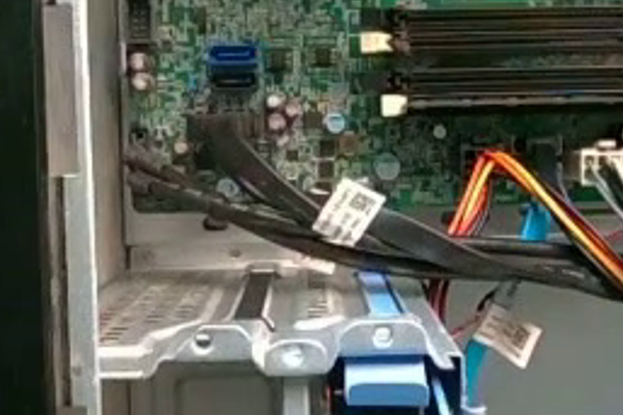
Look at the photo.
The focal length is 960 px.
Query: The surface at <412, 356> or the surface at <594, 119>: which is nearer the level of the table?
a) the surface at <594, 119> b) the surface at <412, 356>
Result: a
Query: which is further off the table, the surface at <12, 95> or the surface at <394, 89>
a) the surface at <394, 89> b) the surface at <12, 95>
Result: b
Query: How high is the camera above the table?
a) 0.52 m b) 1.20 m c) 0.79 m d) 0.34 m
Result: d
